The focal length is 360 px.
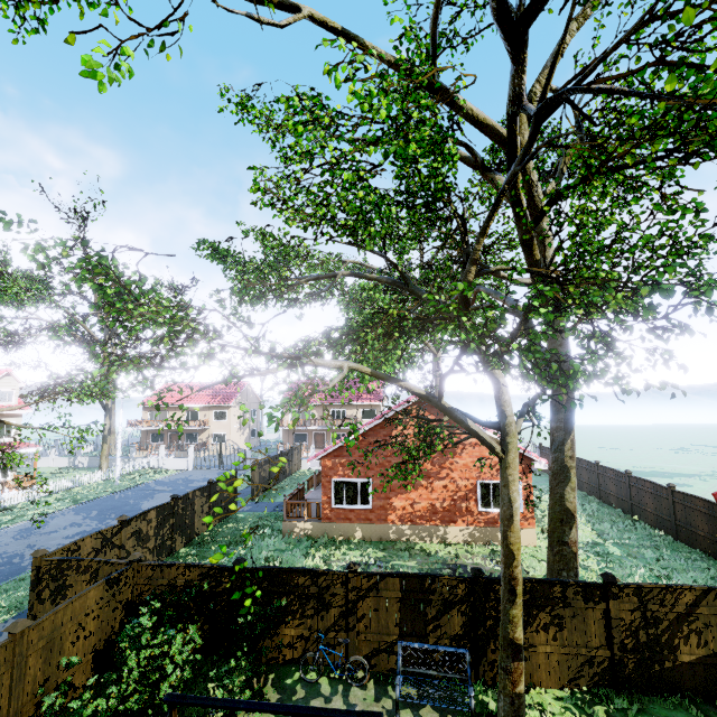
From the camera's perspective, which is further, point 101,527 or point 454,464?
point 101,527

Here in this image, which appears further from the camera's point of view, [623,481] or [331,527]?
[623,481]

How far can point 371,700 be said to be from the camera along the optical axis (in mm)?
7984

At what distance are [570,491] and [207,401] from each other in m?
45.9

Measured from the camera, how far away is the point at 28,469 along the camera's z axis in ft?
124

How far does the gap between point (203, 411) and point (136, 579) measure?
1644 inches

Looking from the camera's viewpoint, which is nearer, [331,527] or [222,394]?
[331,527]

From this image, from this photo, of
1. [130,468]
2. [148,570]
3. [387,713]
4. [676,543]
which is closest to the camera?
[387,713]

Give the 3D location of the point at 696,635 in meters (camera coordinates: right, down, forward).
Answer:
(7.61, 6.25, 8.08)

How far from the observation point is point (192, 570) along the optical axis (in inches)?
380

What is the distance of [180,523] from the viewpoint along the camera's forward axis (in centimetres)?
1669

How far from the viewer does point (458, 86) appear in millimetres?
10258

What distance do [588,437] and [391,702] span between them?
68079 mm

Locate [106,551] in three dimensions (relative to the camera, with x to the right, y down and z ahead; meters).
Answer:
(-8.80, 6.76, 12.55)

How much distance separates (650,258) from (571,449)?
7.05 meters

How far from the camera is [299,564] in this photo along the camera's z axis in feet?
47.9

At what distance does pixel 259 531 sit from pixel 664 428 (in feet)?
308

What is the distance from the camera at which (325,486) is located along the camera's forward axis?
58.4 ft

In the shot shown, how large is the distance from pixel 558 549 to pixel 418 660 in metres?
5.95

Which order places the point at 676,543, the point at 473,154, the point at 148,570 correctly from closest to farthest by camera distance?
1. the point at 148,570
2. the point at 473,154
3. the point at 676,543

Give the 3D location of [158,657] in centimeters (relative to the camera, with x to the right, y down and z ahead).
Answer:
(-445, 665, 798)

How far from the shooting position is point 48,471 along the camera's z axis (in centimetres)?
3647

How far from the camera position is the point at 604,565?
1423 cm
